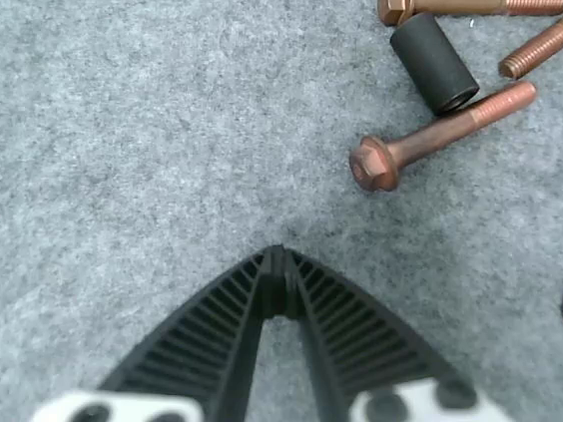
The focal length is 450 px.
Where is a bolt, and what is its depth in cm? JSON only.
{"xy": [443, 129], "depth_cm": 15.8}
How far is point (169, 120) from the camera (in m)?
0.167
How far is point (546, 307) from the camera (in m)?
0.152
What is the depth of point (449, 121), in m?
0.159
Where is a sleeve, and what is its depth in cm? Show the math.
Location: (435, 60)
Endpoints: (404, 22), (459, 106)
Size in pixels = sqrt((459 - 404)**2 + (106 - 22)**2) = 100 px
Physical size ~ 3.6 cm
Depth = focal length * physical size / size in pixels = 450 * 3.6 / 100 = 16.2 cm
